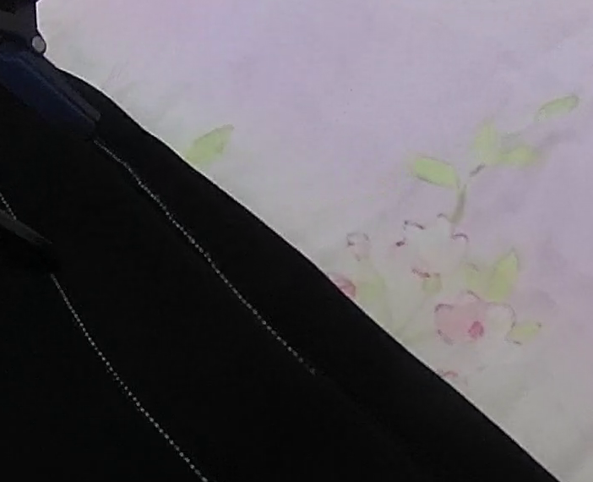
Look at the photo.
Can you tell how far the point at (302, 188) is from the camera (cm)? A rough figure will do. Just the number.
24
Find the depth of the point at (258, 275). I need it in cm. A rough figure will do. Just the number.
19
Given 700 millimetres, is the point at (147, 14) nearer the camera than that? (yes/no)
Yes
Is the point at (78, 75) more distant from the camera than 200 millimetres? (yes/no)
Yes
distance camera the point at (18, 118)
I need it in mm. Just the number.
283
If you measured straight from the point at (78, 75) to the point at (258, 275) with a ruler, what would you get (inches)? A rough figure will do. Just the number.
8
